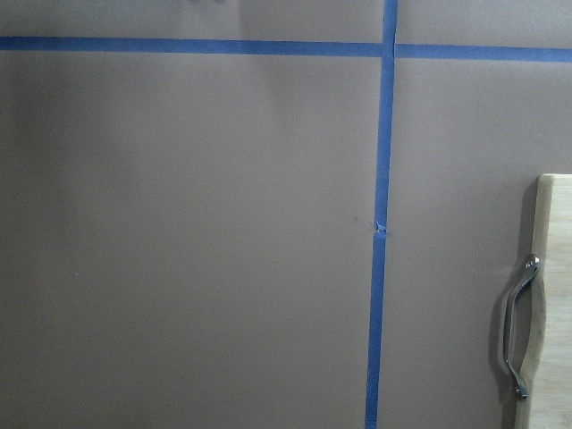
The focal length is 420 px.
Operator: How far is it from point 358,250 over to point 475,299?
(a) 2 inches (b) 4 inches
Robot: b
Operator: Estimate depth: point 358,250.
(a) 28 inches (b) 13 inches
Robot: b
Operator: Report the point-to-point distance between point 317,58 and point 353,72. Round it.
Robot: 1 inch
